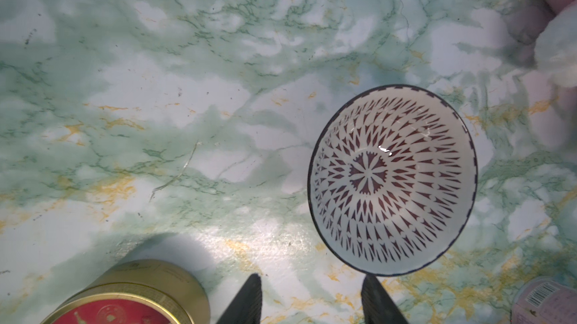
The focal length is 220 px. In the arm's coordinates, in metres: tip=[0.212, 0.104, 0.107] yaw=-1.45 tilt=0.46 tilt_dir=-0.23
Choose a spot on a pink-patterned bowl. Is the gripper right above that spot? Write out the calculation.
Pink-patterned bowl: pixel (392, 181)
Going straight down, the gripper lands at: (287, 217)
Error right in the picture ≈ 0.089 m
Error up in the picture ≈ 0.030 m
Picture right, in the arm's axes = (cos(yaw), sin(yaw)) = (cos(-1.45), sin(-1.45)) = (0.121, -0.993)
Picture up, in the arm's axes = (-sin(yaw), cos(yaw)) = (0.993, 0.121)
Move = error right × picture right + error up × picture up = 0.089 × (0.121, -0.993) + 0.030 × (0.993, 0.121) = (0.041, -0.085) m
Target = tip + move = (0.212, 0.104) + (0.041, -0.085) = (0.253, 0.019) m
Length of the move = √(0.041² + (-0.085)²) = 0.094 m
Lined up (within 0.02 m)? 0.094 ≥ 0.02, so no
